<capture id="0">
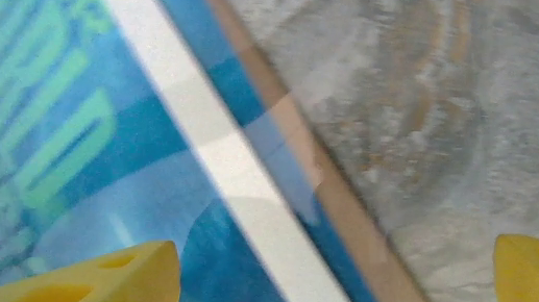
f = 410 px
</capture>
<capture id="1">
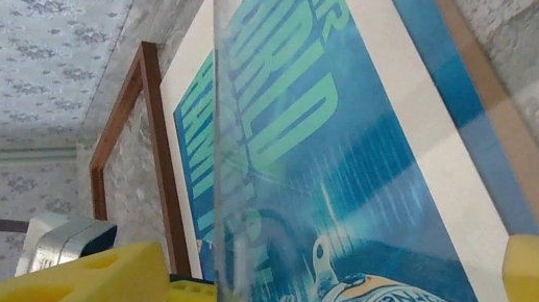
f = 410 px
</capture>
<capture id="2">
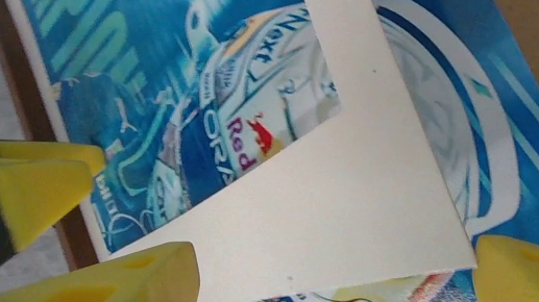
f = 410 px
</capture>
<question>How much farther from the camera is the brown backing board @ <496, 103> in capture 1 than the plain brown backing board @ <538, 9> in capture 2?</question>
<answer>1.6 inches</answer>
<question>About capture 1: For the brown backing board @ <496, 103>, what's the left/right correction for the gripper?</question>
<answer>2.4 inches to the right</answer>
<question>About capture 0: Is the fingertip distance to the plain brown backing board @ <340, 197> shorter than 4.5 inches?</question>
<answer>yes</answer>
